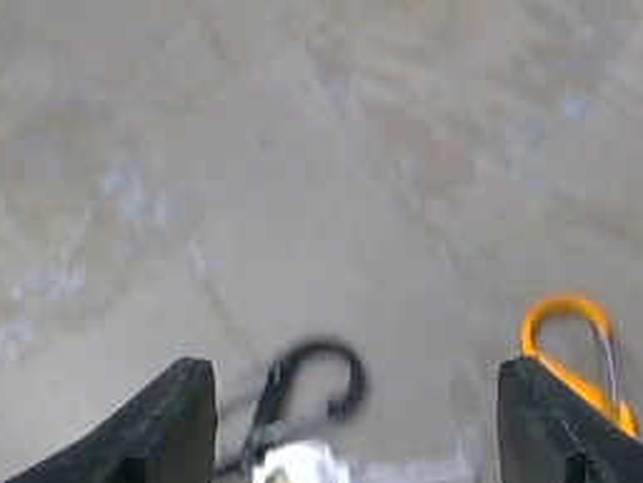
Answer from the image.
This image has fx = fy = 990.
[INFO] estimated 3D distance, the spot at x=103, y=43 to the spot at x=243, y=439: 5.5 inches.
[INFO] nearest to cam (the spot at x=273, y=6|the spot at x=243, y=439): The spot at x=243, y=439.
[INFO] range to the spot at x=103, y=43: 12.4 inches.
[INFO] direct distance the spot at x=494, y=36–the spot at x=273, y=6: 2.7 inches.
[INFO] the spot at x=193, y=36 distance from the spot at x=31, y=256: 3.4 inches.
